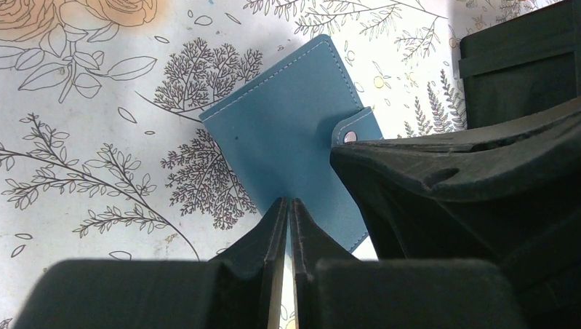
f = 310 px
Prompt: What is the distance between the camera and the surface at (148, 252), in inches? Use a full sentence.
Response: The distance between the lens and the surface at (148, 252) is 5.4 in.

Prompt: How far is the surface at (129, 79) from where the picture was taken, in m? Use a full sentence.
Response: From the viewpoint of this photo, the surface at (129, 79) is 0.132 m away.

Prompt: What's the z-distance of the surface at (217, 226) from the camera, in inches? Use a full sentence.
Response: The surface at (217, 226) lies at roughly 6.0 in from the camera.

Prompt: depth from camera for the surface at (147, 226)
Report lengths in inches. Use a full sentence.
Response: Measured from the camera, the surface at (147, 226) is 5.4 in away.

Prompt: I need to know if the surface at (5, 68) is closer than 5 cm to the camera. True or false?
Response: False

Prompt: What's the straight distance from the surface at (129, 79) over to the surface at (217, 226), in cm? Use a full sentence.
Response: Measured point to point, the surface at (129, 79) and the surface at (217, 226) are 7.6 cm apart.

